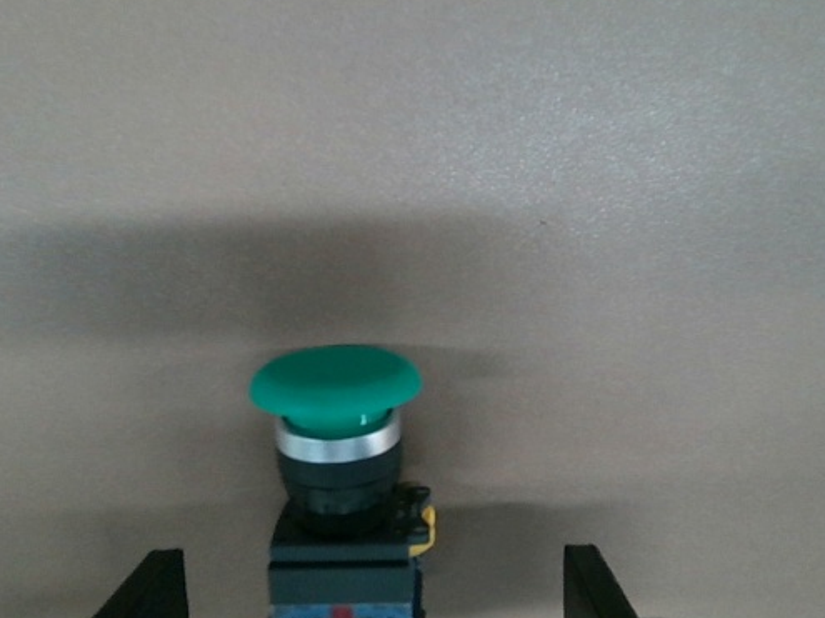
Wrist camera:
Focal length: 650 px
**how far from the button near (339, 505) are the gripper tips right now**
0.034 m

